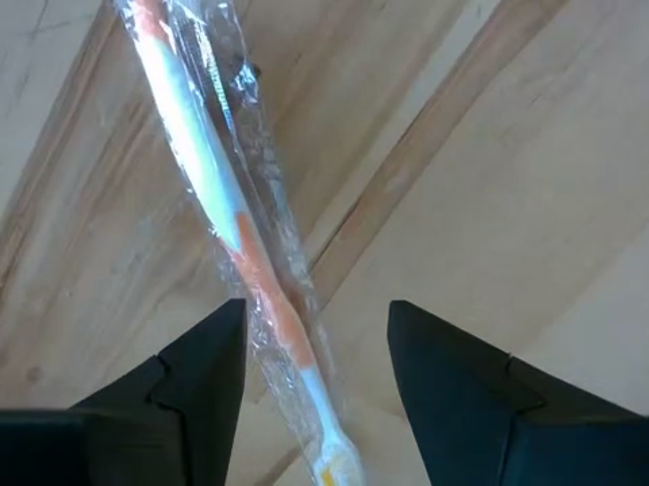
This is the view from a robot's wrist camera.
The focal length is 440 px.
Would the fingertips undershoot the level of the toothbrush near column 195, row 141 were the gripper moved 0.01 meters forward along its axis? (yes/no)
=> yes
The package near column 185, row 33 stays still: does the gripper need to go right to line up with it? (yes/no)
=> no
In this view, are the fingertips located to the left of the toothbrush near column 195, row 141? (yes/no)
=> no
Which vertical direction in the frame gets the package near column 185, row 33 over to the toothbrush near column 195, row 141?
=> down
